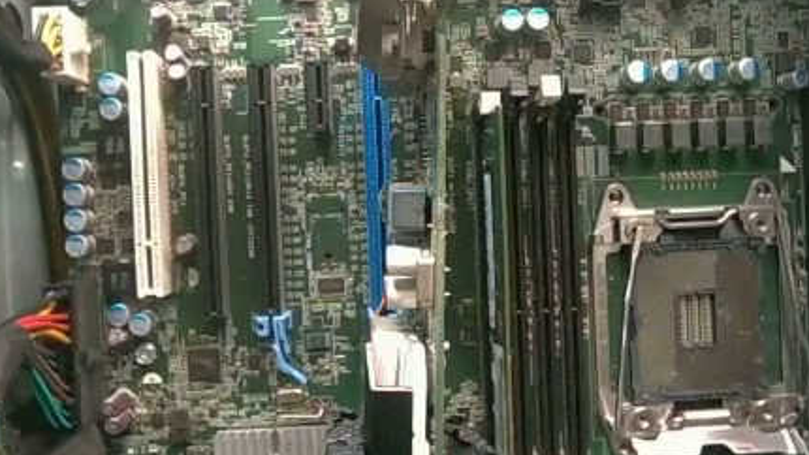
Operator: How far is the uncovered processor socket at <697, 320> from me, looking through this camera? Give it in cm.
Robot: Looks like 27.4 centimeters.
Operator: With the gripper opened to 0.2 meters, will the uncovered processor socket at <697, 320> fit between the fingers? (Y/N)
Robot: Y
